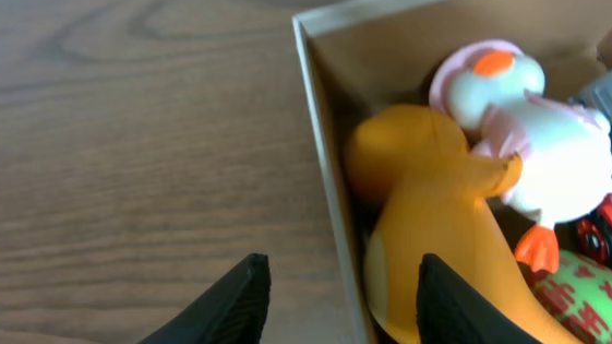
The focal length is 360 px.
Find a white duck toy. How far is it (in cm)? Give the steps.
Location: (488, 87)
Edges: (490, 41), (595, 207)
Apparent span = sqrt((595 - 490)^2 + (207 - 41)^2) = 196 px
True span ≈ 10.0 cm
Depth = focal length * true span / apparent span = 360 * 10.0 / 196 = 18.4 cm
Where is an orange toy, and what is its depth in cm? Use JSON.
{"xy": [415, 170], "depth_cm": 15.4}
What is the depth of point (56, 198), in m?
0.265
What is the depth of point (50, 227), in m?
0.257
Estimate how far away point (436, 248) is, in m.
0.125
